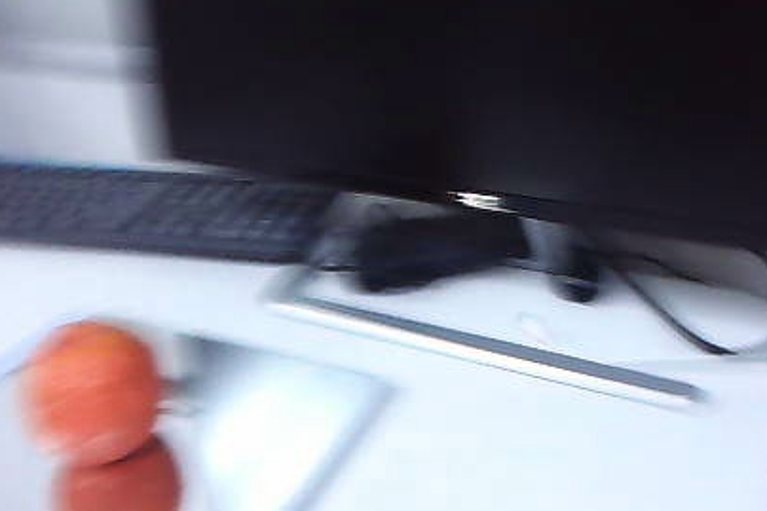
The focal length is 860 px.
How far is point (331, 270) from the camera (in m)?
0.663
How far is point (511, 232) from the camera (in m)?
0.657
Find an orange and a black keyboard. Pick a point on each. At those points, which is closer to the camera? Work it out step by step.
Orange: at (93, 382), depth: about 44.7 cm
Black keyboard: at (236, 217), depth: about 71.6 cm
Depths: 44.7 < 71.6
Answer: orange
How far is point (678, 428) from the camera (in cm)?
49.7
